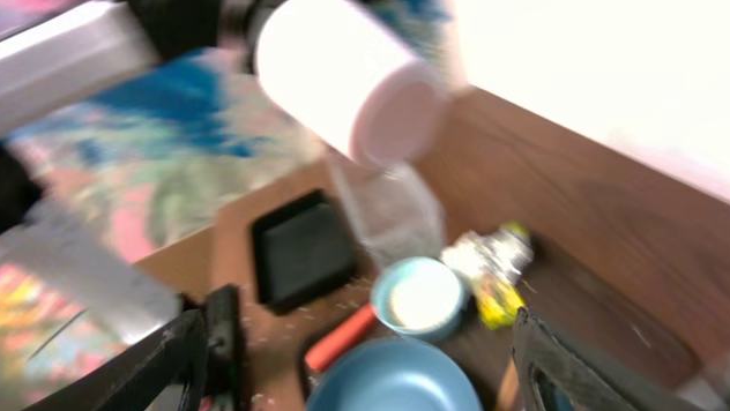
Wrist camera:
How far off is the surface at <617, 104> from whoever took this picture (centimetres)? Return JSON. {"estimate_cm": 61}
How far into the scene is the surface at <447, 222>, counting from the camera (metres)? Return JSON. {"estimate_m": 0.67}
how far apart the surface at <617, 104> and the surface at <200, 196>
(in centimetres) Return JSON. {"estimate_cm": 96}
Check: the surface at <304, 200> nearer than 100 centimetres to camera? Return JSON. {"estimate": true}
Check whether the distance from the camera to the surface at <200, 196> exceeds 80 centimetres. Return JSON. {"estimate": true}
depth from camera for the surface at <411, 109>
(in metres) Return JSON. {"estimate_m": 0.18}
